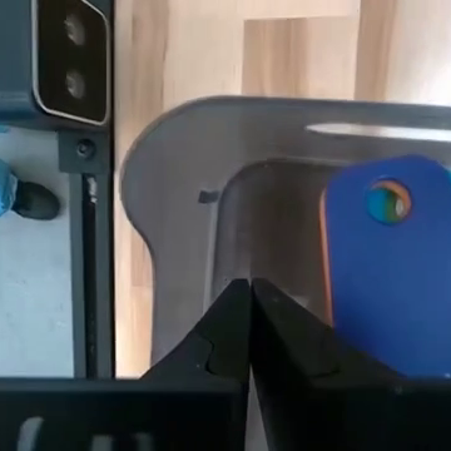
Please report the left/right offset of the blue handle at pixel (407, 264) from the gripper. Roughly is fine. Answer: 3 cm to the right.
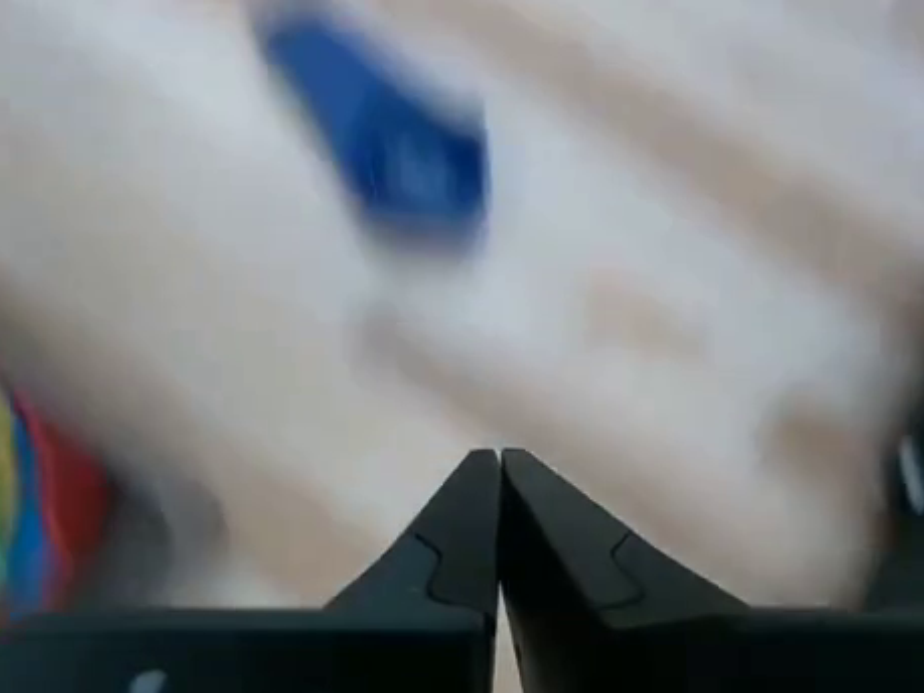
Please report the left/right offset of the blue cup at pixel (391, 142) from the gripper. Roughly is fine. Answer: 3 cm to the left.
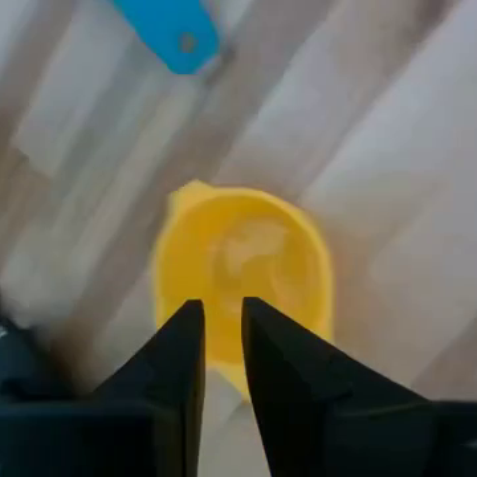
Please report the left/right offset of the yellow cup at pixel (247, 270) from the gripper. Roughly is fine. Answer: 2 cm to the right.
